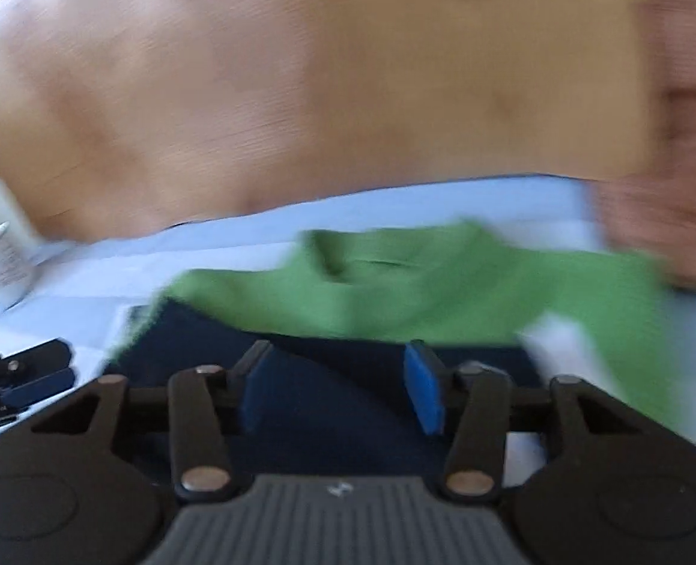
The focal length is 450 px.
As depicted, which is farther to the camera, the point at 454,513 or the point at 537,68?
the point at 537,68

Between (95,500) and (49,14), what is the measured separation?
1.084 ft

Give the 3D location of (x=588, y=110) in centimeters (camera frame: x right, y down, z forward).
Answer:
(11.5, -7.9, 17.8)

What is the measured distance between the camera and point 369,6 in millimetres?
185

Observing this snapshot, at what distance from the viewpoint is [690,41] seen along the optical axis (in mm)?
132

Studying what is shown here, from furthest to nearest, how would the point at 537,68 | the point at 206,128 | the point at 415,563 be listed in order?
the point at 206,128, the point at 537,68, the point at 415,563

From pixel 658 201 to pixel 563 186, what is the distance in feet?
0.188

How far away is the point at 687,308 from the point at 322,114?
8.07 inches

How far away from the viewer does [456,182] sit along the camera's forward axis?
250mm

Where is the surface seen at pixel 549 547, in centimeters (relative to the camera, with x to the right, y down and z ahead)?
(2.5, 3.4, 4.5)

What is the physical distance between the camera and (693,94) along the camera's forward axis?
14.8cm

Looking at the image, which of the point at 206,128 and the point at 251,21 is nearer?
the point at 251,21

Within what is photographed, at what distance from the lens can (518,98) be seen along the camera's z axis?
7.52 inches

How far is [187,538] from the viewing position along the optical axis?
0.151 ft

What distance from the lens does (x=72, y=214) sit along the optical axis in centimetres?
37.4

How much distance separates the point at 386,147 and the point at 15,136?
34.7 cm

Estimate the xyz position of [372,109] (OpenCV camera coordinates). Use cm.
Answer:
(1.3, -9.2, 22.4)

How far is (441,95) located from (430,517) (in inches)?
7.92

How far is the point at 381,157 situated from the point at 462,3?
0.324 feet

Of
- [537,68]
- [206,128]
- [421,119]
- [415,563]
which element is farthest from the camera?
[206,128]

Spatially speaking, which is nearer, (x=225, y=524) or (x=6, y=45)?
(x=225, y=524)

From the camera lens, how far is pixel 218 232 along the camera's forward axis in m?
0.333

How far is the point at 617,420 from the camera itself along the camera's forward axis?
0.070 m
